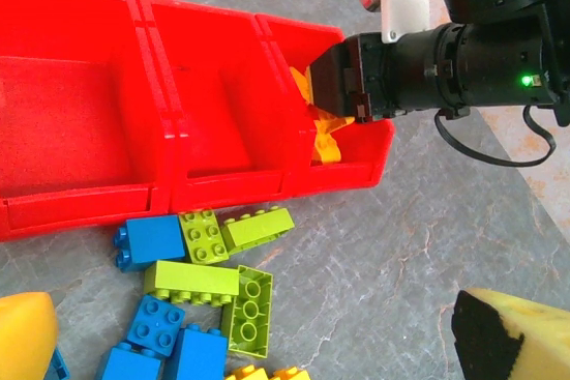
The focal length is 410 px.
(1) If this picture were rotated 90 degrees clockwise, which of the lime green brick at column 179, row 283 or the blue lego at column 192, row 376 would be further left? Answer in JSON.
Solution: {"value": "the blue lego"}
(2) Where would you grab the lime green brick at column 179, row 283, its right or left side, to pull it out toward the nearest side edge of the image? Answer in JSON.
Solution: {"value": "left"}
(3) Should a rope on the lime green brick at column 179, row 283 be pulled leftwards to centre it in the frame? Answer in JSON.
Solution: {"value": "no"}
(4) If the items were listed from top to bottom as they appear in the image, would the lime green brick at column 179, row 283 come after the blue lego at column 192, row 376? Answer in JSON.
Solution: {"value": "no"}
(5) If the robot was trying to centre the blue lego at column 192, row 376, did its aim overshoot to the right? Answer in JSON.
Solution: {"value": "yes"}
